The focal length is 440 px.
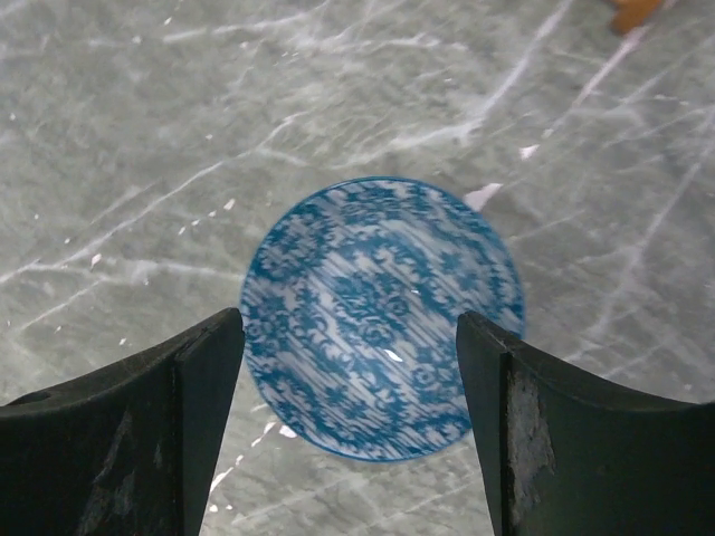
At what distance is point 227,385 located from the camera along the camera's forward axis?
12.7 cm

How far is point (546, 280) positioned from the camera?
23.4 centimetres

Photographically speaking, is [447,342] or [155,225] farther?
[155,225]

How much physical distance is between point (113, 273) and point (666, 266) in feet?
0.99

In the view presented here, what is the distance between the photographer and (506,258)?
0.18 metres

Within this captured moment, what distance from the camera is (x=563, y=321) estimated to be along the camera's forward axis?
23.3cm

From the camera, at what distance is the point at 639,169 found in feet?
0.76

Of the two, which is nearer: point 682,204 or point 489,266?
point 489,266

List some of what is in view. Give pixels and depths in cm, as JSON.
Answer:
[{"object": "bowl", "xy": [349, 328], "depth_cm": 22.8}]

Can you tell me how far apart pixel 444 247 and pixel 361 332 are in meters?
0.06

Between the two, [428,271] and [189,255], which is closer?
[428,271]

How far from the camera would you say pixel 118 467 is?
0.07 m

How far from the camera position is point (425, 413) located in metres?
0.20

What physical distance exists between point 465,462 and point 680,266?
0.509ft

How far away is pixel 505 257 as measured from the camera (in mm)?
178

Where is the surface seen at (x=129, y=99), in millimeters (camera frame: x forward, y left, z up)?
(245, 134, 93)

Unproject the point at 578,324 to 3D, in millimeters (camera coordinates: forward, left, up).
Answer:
(233, -113, -32)

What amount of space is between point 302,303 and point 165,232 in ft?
0.30
